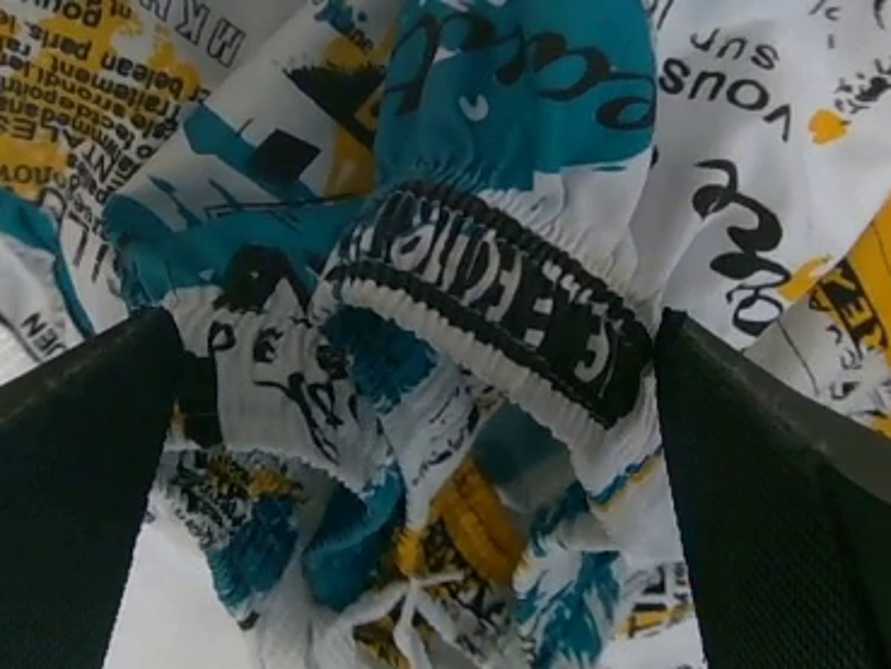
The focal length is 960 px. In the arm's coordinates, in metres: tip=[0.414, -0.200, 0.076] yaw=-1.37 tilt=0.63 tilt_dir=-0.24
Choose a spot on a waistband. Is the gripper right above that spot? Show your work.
Waistband: pixel (486, 312)
Where the gripper would land: (403, 333)
Offset right in the picture ≈ 0.007 m
Offset up in the picture ≈ 0.011 m
Picture right, in the arm's axes = (cos(yaw), sin(yaw)) = (cos(-1.37), sin(-1.37)) = (0.199, -0.980)
Picture up, in the arm's axes = (-sin(yaw), cos(yaw)) = (0.980, 0.199)
Move = offset right × picture right + offset up × picture up = 0.007 × (0.199, -0.980) + 0.011 × (0.980, 0.199) = (0.012, -0.005) m
Target = tip + move = (0.414, -0.200) + (0.012, -0.005) = (0.426, -0.205) m
Distance to move = √(0.012² + (-0.005)²) = 0.013 m
Lined up (within 0.02 m)? 0.013 < 0.02, so yes
